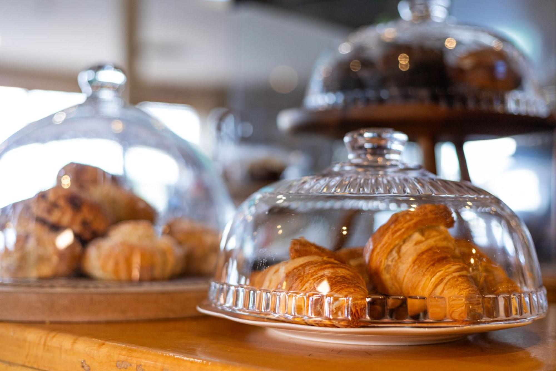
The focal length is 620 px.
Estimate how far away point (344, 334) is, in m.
0.492
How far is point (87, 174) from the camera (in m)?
0.752
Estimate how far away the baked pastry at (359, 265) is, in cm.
50.5
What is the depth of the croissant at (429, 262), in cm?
47.9
